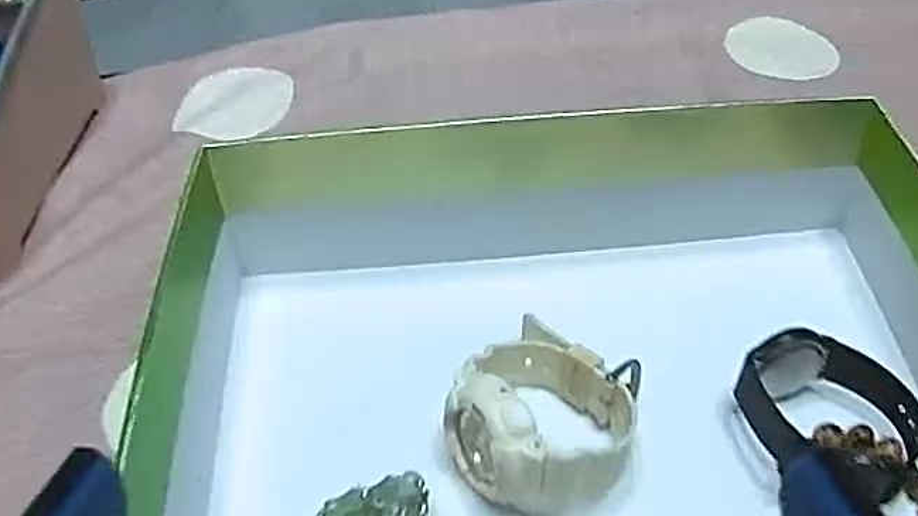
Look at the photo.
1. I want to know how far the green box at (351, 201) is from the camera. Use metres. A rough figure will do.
Maybe 0.34 m.
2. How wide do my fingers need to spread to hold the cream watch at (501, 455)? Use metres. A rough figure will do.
It's about 0.06 m across.
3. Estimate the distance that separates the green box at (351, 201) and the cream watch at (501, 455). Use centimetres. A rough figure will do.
I'd say 13 cm.
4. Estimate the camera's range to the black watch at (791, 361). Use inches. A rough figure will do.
Close to 11 in.
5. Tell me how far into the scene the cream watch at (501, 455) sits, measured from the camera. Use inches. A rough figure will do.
Looks like 10 in.
